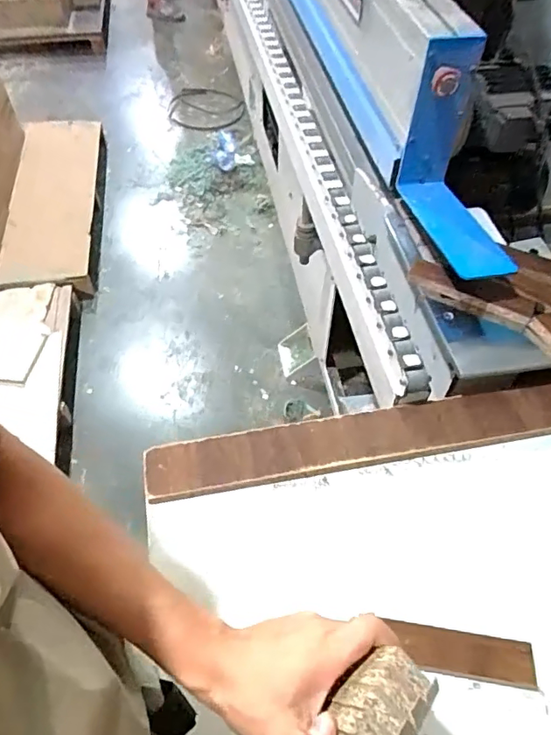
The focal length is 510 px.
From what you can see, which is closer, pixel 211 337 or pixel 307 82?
pixel 307 82

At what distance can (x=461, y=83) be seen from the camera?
2.178 feet

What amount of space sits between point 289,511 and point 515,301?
1.348ft

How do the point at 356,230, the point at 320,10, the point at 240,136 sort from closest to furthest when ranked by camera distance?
1. the point at 356,230
2. the point at 320,10
3. the point at 240,136

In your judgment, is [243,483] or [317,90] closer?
[243,483]

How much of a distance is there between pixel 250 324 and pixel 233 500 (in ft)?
4.396

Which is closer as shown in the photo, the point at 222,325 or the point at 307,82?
the point at 307,82

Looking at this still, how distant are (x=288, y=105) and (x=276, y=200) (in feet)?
3.898

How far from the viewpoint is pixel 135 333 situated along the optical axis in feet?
6.609

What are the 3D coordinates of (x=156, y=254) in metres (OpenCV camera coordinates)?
(-0.532, -0.508, 2.306)

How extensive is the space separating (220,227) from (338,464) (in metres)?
1.793

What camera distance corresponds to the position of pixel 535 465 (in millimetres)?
636

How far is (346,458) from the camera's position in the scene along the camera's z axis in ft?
2.078

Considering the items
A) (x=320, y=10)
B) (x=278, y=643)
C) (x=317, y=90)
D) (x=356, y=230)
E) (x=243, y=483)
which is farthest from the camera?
(x=317, y=90)

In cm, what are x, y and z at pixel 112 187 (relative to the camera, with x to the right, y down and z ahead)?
(-82.9, -91.4, 261.4)

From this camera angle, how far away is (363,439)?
25.31 inches

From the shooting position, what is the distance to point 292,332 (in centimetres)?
177.1

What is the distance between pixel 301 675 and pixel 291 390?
1359mm

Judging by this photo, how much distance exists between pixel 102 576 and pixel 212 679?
0.107 m

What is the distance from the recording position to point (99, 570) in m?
0.378

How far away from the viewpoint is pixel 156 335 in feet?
6.598

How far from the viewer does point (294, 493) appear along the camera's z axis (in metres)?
0.629

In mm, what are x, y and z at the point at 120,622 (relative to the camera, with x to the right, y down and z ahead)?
(-113, 186, 375)
